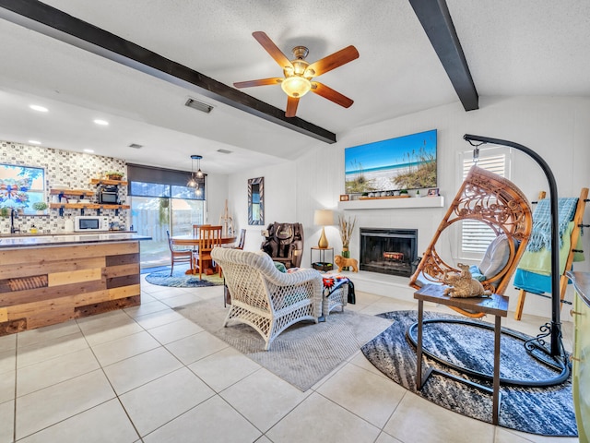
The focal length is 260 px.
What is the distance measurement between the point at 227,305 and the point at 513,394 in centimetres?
310

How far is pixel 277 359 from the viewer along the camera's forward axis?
228 cm

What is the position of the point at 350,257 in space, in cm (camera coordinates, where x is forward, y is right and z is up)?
(505, 110, -70)

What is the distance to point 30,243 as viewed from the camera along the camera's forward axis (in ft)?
9.27

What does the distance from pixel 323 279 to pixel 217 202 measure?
5617 mm

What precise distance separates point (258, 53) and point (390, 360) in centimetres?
324

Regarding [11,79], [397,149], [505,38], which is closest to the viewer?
[505,38]

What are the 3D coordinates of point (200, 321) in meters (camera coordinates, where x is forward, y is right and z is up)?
(3.08, -1.13, -1.20)

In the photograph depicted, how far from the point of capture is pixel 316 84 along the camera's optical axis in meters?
2.59

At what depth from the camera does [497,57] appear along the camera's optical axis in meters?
2.63

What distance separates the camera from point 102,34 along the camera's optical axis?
234cm

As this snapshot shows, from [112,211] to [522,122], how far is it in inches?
300

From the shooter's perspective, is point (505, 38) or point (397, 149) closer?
point (505, 38)

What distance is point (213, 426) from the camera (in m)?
1.56

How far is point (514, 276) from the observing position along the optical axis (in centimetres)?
323

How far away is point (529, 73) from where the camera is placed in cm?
280

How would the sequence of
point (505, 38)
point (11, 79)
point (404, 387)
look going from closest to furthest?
point (404, 387)
point (505, 38)
point (11, 79)

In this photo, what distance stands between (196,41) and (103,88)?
1.42m

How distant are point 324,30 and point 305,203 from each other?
380 cm

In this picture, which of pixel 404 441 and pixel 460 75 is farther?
pixel 460 75

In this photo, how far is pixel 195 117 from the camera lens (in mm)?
3973

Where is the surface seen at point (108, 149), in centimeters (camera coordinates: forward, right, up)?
(519, -377, 146)

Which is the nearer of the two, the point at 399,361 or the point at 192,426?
the point at 192,426
